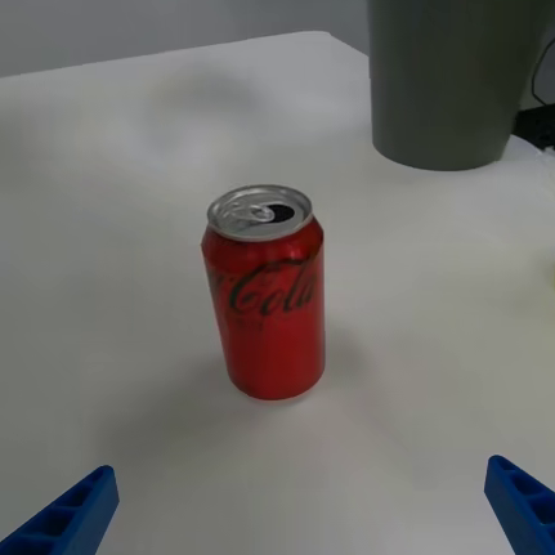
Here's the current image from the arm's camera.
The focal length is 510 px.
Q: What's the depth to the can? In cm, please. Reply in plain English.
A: The camera is 26.0 cm from the can.
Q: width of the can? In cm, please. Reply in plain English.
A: Probably around 6.3 cm.
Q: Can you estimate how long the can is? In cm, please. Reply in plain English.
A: 13.0 cm end to end.
